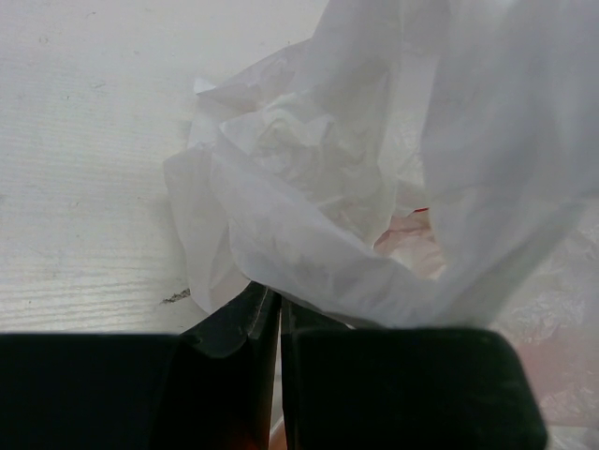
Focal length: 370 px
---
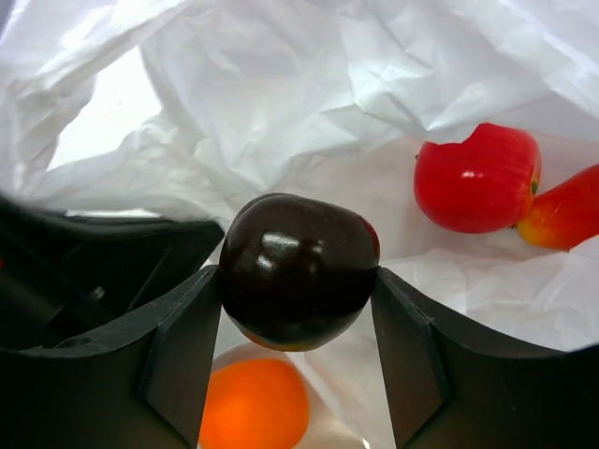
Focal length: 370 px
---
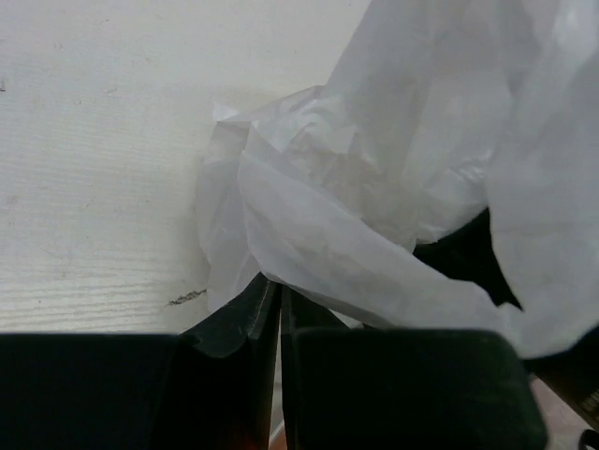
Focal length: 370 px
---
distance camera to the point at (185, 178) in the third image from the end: 237 mm
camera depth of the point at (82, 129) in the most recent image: 235 mm
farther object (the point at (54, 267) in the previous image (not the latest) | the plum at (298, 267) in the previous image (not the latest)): the point at (54, 267) in the previous image (not the latest)
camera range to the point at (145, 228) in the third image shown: 232 mm
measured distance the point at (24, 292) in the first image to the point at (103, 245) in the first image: 45 mm
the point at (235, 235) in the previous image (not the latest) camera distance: 137 mm
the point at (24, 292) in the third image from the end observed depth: 193 mm
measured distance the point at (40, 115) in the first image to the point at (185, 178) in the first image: 94 mm
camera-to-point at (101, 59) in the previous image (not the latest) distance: 211 mm
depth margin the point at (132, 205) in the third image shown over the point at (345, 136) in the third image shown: 50 mm
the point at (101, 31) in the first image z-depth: 256 mm
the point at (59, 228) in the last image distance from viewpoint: 212 mm
